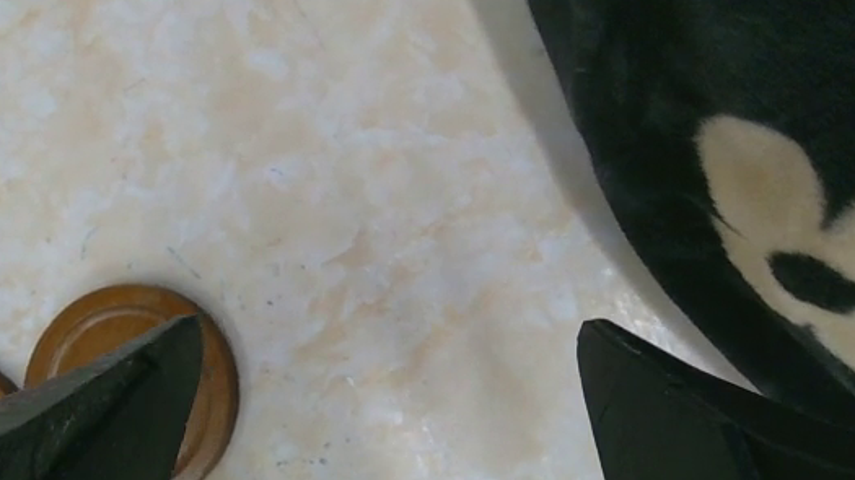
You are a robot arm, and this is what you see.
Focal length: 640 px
Measured left/right from the fingertips, the ridged brown coaster near (114, 316) sits 14 centimetres left.
The approach depth from the fingertips to the ridged brown coaster near (114, 316) is about 9 centimetres.
